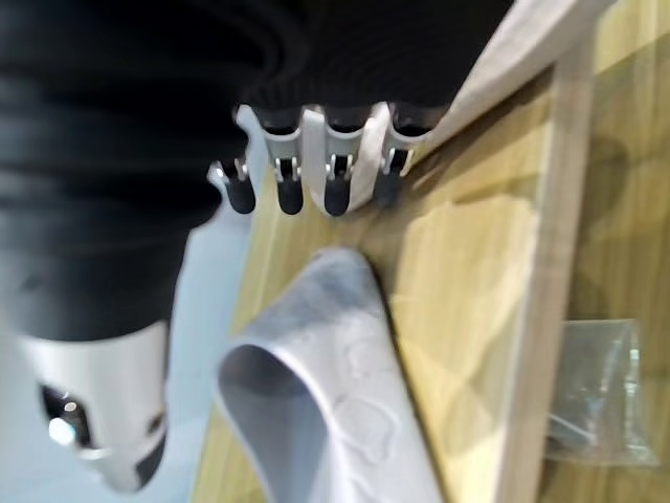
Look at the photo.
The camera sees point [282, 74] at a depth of sixty-one millimetres.
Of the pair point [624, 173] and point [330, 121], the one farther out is point [624, 173].
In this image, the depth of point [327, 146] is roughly one hundred twenty-seven millimetres.
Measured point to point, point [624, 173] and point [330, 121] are two hundred forty-three millimetres apart.
